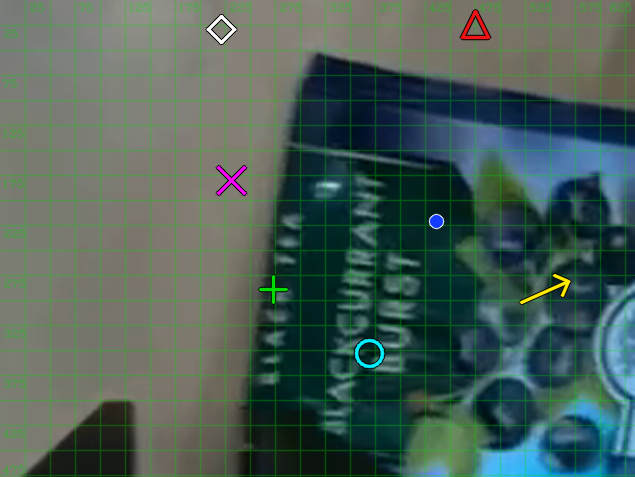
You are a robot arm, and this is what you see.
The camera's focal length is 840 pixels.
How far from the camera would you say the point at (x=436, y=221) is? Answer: 126 mm
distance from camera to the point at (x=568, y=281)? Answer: 133 mm
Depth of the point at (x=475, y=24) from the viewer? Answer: 129 mm
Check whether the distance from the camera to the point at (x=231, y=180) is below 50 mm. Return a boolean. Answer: false
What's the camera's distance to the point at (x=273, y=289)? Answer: 119 mm
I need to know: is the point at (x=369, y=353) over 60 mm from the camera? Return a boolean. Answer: true
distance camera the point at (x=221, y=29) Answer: 118 mm
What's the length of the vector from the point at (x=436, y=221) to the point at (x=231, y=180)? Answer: 30 mm
